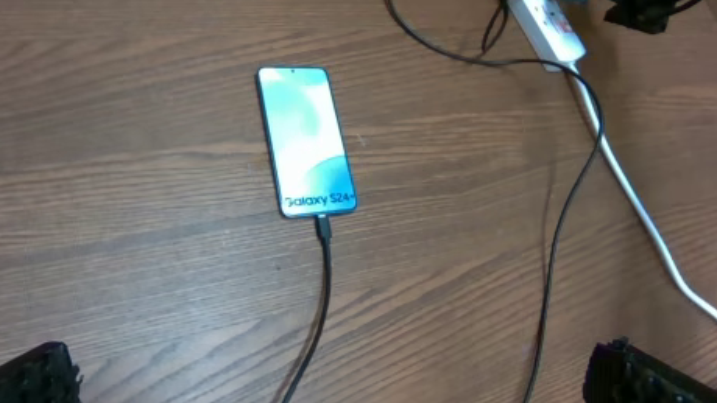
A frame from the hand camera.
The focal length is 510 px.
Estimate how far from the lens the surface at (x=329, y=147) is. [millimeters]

494 millimeters

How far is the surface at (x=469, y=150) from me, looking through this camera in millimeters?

573 millimeters

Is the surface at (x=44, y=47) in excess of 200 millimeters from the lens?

yes

